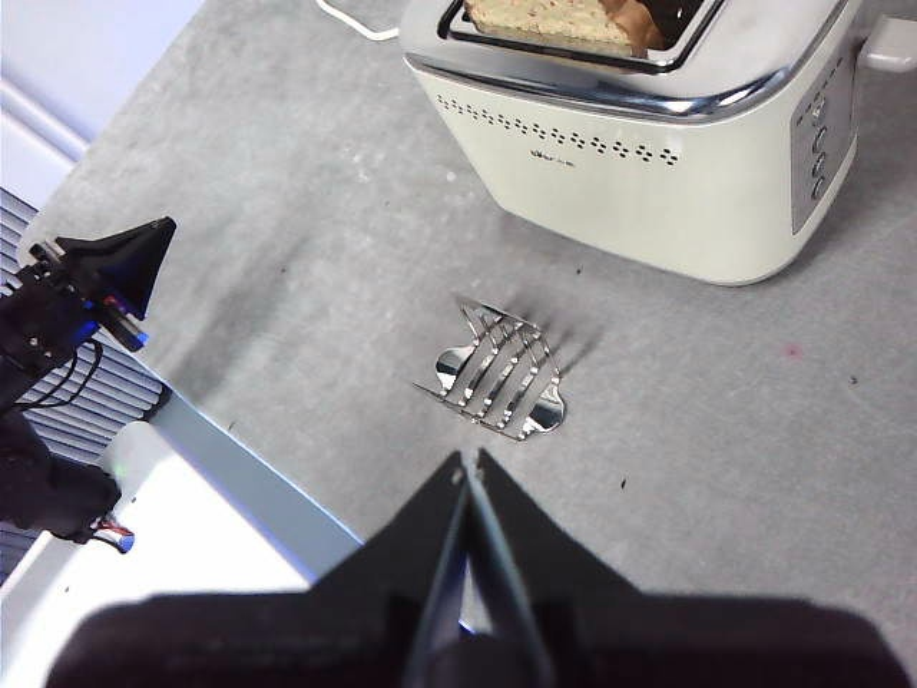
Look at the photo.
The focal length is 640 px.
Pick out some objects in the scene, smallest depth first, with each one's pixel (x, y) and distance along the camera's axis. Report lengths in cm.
- cream toaster: [715, 154]; 30.8 cm
- metal pastry blender: [506, 380]; 47.2 cm

